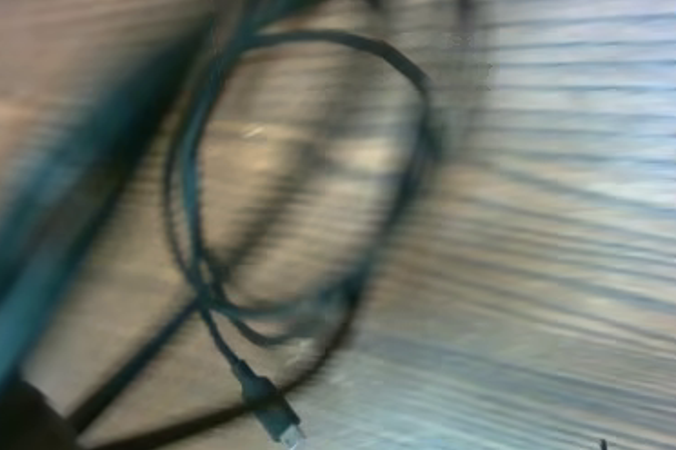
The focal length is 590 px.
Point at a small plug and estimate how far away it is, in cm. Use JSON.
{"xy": [275, 412], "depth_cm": 25.7}
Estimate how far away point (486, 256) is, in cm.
21.4
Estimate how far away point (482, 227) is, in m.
0.213
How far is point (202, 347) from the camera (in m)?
0.264
